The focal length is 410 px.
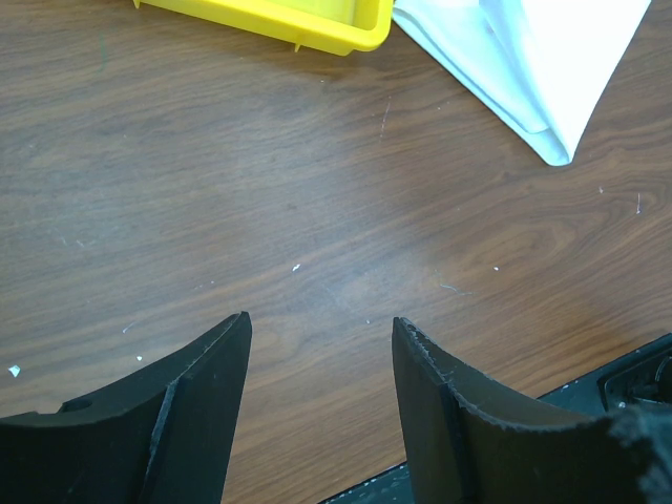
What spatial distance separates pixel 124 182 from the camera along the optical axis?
0.33 m

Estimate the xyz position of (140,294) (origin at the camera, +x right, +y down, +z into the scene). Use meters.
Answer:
(-0.167, 0.032, 0.335)

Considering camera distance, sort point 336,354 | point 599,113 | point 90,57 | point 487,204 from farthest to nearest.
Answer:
1. point 599,113
2. point 487,204
3. point 336,354
4. point 90,57

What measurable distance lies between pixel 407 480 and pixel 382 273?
0.22 meters

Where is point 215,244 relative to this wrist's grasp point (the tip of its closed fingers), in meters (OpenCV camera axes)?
(-0.100, -0.034, 0.201)

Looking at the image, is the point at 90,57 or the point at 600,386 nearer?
the point at 90,57

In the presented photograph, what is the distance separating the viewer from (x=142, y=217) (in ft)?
1.09

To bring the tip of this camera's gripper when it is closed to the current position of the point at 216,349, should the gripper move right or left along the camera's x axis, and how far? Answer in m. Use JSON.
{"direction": "left", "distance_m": 0.024}

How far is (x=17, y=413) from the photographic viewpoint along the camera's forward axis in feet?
1.04

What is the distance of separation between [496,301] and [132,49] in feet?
1.35

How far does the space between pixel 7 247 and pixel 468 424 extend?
1.203 ft

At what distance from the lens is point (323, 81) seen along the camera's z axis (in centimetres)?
36.6

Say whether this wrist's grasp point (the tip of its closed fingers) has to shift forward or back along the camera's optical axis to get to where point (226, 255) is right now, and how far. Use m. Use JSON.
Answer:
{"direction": "forward", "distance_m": 0.205}

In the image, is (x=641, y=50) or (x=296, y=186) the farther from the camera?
(x=641, y=50)

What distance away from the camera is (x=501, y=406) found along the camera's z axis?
0.228ft

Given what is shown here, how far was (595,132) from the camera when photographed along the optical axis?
460 millimetres

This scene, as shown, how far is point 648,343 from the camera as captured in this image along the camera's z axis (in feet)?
1.68

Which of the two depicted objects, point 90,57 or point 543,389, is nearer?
point 90,57

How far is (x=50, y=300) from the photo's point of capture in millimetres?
317

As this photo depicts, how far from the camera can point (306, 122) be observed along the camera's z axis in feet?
1.19

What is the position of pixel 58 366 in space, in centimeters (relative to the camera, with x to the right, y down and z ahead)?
(-22.6, 8.9, 32.2)

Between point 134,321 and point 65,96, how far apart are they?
18.3cm

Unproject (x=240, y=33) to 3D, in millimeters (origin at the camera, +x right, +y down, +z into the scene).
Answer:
(-86, -187, 342)

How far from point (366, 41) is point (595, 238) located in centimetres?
35.1

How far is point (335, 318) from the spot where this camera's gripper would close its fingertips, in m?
0.24

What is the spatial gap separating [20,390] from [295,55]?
35.3 cm

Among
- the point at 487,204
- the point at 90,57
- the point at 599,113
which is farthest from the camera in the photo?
the point at 599,113
